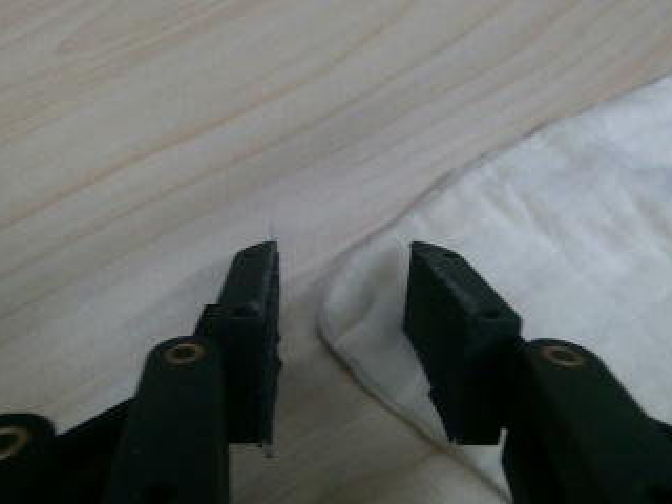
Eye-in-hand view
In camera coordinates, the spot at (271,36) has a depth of six inches.
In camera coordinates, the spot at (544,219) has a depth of five inches.
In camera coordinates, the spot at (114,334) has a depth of four inches.
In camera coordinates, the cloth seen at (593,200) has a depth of five inches.
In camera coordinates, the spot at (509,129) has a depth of five inches.
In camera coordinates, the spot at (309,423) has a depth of four inches.
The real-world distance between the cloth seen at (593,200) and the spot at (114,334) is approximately five inches.
